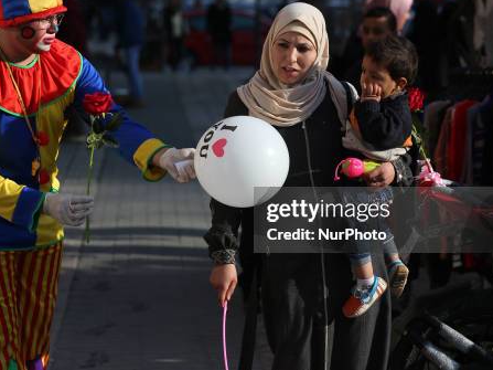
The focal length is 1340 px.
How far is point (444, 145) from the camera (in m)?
7.414
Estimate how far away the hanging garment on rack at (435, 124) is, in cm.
764.8
